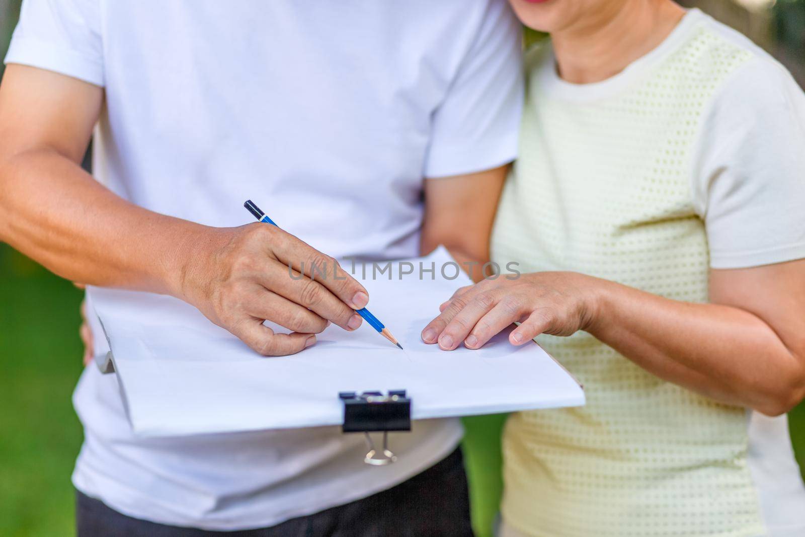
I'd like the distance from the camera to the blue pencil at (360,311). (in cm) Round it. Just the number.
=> 88
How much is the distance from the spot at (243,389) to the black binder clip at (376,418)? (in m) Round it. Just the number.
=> 0.09
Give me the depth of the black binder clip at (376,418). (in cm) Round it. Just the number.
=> 79
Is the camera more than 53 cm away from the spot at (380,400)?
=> Yes
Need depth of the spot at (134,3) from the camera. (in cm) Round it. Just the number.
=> 96
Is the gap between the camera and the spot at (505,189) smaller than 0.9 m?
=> No
